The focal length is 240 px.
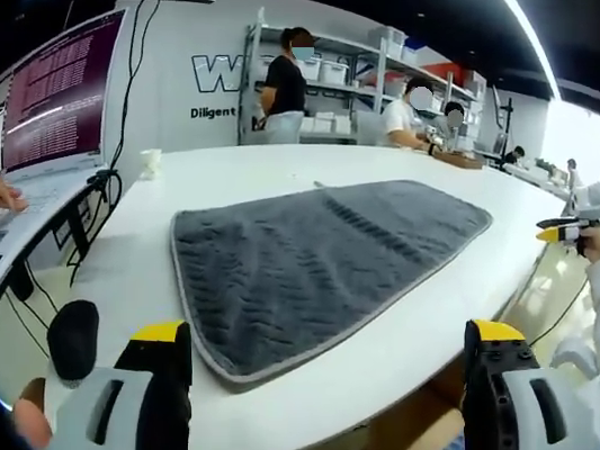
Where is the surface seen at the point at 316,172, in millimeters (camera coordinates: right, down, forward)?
(51, -164, 732)

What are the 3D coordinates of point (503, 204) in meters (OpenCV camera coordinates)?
(0.734, -0.073, 0.629)

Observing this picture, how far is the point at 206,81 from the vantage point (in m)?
2.191

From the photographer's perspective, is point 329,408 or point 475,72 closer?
point 329,408

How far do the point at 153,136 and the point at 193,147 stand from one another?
512mm

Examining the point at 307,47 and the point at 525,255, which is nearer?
the point at 525,255

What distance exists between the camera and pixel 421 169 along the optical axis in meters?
0.959

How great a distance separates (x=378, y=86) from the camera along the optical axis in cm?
236.4

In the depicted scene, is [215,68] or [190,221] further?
[215,68]

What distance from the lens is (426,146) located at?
58.82 inches

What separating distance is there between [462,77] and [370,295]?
5911 mm

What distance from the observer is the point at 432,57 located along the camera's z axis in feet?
10.635

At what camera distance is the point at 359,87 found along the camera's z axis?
2.642 meters

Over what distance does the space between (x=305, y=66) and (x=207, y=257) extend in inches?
91.48

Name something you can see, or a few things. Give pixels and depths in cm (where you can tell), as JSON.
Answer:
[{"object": "white table", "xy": [240, 171], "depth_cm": 70.3}, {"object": "dark grey towel", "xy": [314, 260], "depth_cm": 30.9}, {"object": "monitor", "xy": [55, 96]}]

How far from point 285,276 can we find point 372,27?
156.47 inches

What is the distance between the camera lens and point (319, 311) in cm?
23.0

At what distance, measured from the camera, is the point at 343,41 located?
2.011m
